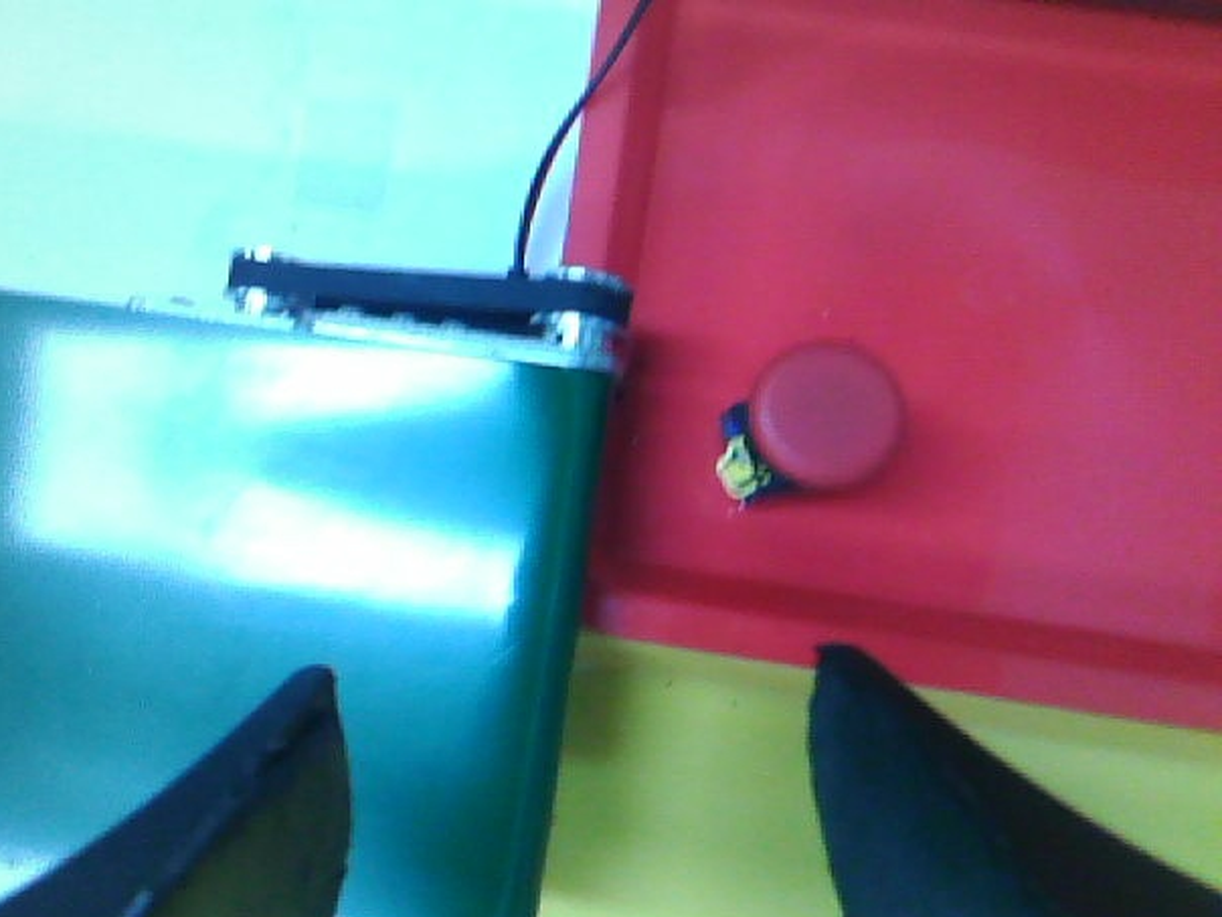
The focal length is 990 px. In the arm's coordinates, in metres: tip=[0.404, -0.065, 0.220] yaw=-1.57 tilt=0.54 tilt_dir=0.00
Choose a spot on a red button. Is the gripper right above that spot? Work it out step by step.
Red button: pixel (828, 409)
Spot straight below the gripper: (592, 678)
Gap right in the image ≈ 0.060 m
Gap up in the image ≈ 0.066 m
Image right, in the arm's axes = (cos(yaw), sin(yaw)) = (cos(-1.57), sin(-1.57)) = (0.001, -1.000)
Image up, in the arm's axes = (-sin(yaw), cos(yaw)) = (1.000, 0.001)
Move = gap right × image right + gap up × image up = 0.060 × (0.001, -1.000) + 0.066 × (1.000, 0.001) = (0.066, -0.060) m
Target = tip + move = (0.404, -0.065) + (0.066, -0.060) = (0.470, -0.125) m
Distance to move = √(0.066² + (-0.060)²) = 0.089 m
Lined up (within 0.02 m)? 0.089 ≥ 0.02, so no
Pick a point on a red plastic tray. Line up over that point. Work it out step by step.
Red plastic tray: pixel (968, 187)
Spot straight below the gripper: (592, 678)
Gap right in the image ≈ 0.128 m
Gap up in the image ≈ 0.157 m
Image right, in the arm's axes = (cos(yaw), sin(yaw)) = (cos(-1.57), sin(-1.57)) = (0.001, -1.000)
Image up, in the arm's axes = (-sin(yaw), cos(yaw)) = (1.000, 0.001)
Move = gap right × image right + gap up × image up = 0.128 × (0.001, -1.000) + 0.157 × (1.000, 0.001) = (0.157, -0.128) m
Target = tip + move = (0.404, -0.065) + (0.157, -0.128) = (0.561, -0.193) m
Distance to move = √(0.157² + (-0.128)²) = 0.203 m
Lined up already (within 0.02 m)? 0.203 ≥ 0.02, so no
